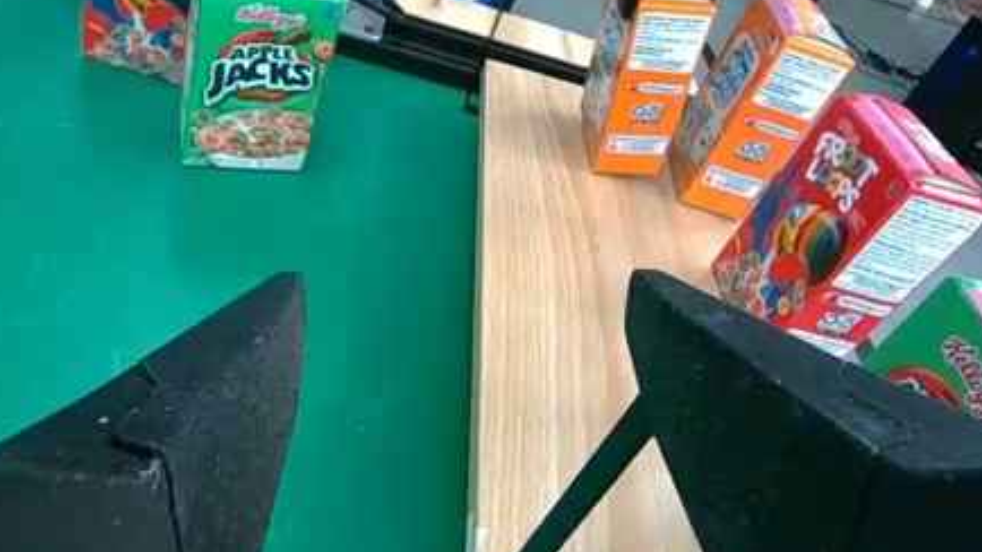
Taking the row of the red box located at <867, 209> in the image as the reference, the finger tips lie below it.
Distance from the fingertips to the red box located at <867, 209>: 11.0 inches.
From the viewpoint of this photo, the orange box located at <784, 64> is 15.8 inches away.
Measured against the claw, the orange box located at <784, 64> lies right.
